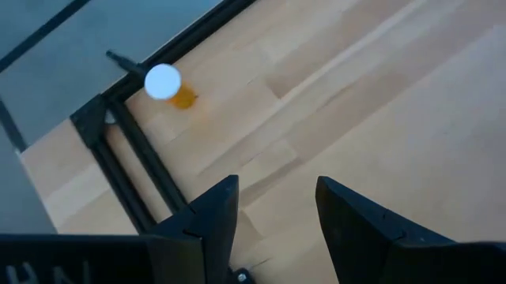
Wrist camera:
Prompt: The white cap at column 162, row 80, relative to the gripper: left side or right side?
Response: left

Prompt: In gripper-forward terms, how far away is the white cap at column 162, row 80 from the tips?
Response: around 235 mm

Prompt: How far up or down in the gripper frame must the TCP shift to be aligned with the white cap at column 162, row 80?
Response: 23 mm up

